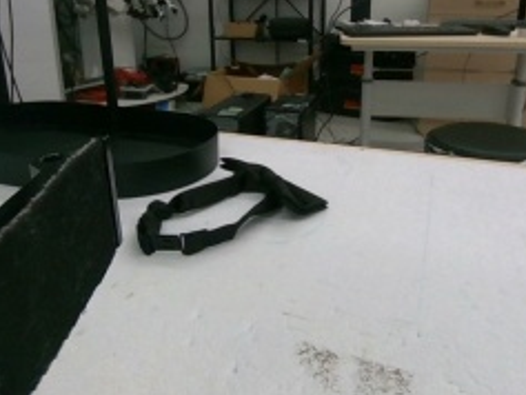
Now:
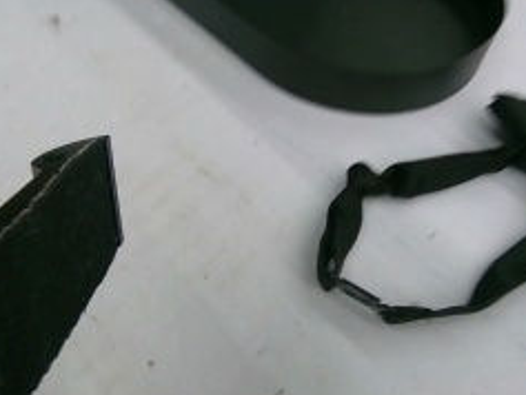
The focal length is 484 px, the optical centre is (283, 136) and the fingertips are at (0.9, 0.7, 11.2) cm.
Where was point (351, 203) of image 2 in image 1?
[152, 214]
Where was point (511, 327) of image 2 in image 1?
[259, 238]
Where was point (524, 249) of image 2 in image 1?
[256, 208]
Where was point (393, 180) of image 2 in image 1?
[176, 205]
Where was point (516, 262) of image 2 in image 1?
[253, 212]
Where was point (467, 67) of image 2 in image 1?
[204, 155]
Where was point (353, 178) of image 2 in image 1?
[151, 207]
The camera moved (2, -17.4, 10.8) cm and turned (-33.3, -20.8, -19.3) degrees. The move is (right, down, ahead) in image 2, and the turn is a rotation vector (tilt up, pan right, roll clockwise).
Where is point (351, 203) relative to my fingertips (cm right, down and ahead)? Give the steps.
Match in image 1: (152, 214)
Lens distortion: small
Without the rotation = (152, 214) rotated by (33.3, 20.8, 19.3) degrees = (361, -98)
Disparity in y = -98 - 203 = -301 px
Pixels from centre = -98 - 136 = -234 px
Depth = (focal length * move down - pixels from centre * move ahead) / disparity = (484 * (-17.4) - (-234) * 10.8) / (-301) = (-8421.6 - (-2527.2)) / (-301) = -5894.4 / (-301) = 19.6 cm
Right of the camera = (x - centre x) * depth / focal length = (351 - 283) * 19.6 / 484 = 2.8 cm
Down from the camera = (y - centre y) * depth / focal length = (203 - 136) * 19.6 / 484 = 2.7 cm
From the fingertips = (right, down, depth) - fingertips = (2.8, 2.7, 19.6) - (0.9, 0.7, 11.2) = (1.9, 2.0, 8.4) cm
Between the fingers? no
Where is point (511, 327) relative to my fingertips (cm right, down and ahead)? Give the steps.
Match in image 1: (259, 238)
Lens distortion: small
Without the rotation = (259, 238) rotated by (33.3, 20.8, 19.3) degrees = (461, -35)
Disparity in y = -35 - 327 = -362 px
Pixels from centre = -35 - 136 = -171 px
Depth = (focal length * move down - pixels from centre * move ahead) / disparity = (484 * (-17.4) - (-171) * 10.8) / (-362) = (-8421.6 - (-1846.8)) / (-362) = -6574.8 / (-362) = 18.2 cm
Right of the camera = (x - centre x) * depth / focal length = (511 - 283) * 18.2 / 484 = 8.6 cm
Down from the camera = (y - centre y) * depth / focal length = (327 - 136) * 18.2 / 484 = 7.2 cm
From the fingertips = (right, down, depth) - fingertips = (8.6, 7.2, 18.2) - (0.9, 0.7, 11.2) = (7.7, 6.5, 7.0) cm
Between the fingers? no
